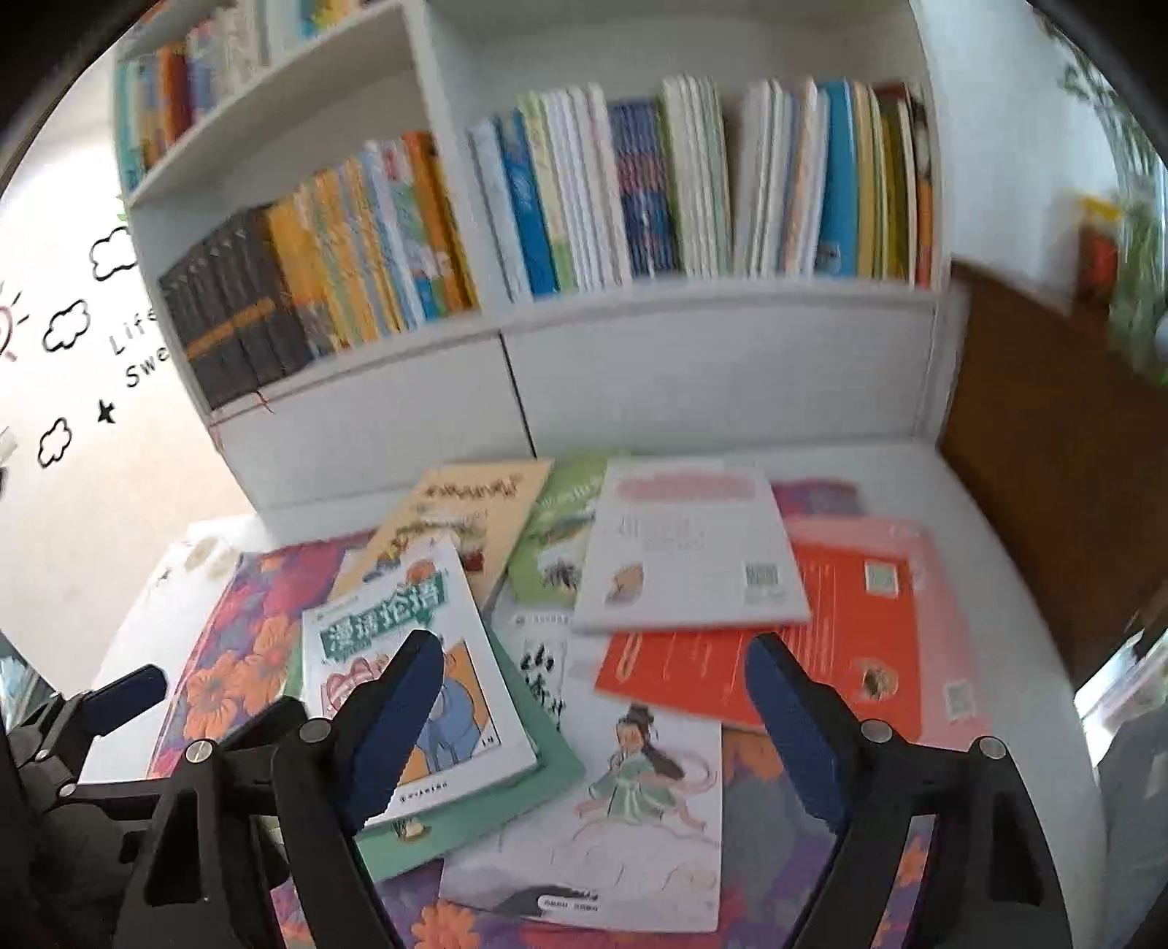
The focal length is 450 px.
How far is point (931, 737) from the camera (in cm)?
20.1
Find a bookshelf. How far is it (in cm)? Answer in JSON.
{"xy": [533, 344], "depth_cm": 42.7}
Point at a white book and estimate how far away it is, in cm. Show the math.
Pixel: (687, 545)
Opposite edges: (589, 544), (788, 542)
Size in pixels = √((788 - 589)² + (544 - 542)²) = 199 px
Real size ≈ 16.0 cm
Depth = focal length × real size / size in pixels = 450 × 16.0 / 199 = 36.2 cm
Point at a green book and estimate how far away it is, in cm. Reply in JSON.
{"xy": [545, 568], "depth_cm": 37.2}
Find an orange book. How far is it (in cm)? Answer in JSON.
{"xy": [858, 644], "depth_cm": 26.2}
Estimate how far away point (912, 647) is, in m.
0.248
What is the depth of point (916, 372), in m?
0.399
